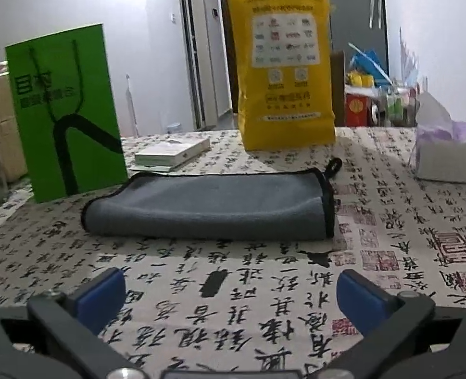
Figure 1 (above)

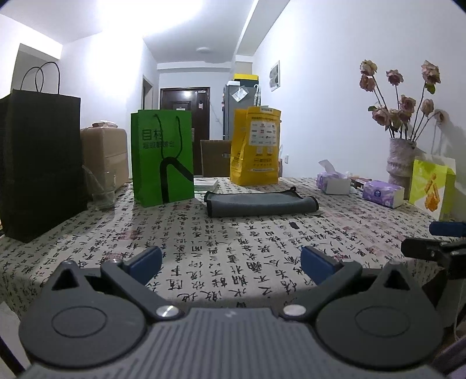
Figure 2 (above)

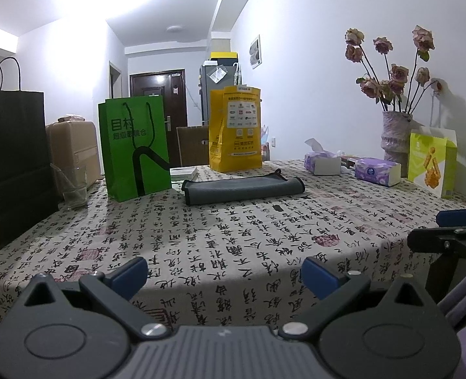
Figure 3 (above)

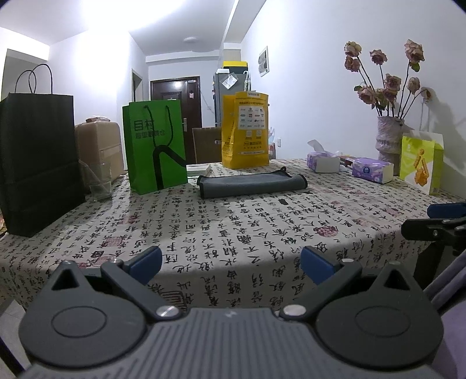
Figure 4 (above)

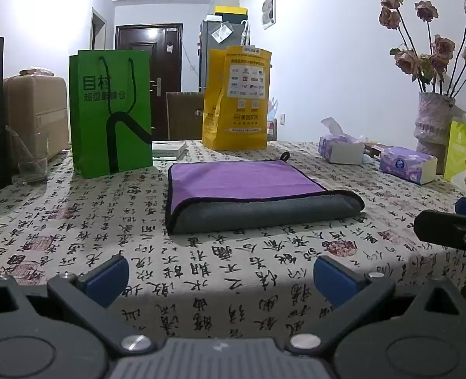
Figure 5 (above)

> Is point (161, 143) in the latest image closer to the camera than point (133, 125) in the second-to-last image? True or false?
False.
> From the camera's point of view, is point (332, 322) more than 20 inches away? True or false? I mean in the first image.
False.
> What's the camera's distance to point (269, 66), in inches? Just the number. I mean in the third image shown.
87.2
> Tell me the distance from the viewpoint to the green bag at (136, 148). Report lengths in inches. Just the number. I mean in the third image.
23.9
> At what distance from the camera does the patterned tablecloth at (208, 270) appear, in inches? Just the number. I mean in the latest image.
11.4
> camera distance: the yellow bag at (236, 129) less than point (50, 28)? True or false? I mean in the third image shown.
True.
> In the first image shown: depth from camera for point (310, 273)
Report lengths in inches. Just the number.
12.4
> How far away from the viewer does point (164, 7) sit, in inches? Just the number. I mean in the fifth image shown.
168.5
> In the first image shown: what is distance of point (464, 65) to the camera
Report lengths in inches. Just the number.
45.4
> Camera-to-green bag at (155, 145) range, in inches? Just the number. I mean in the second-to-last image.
24.0
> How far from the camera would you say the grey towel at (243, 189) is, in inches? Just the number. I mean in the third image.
22.3
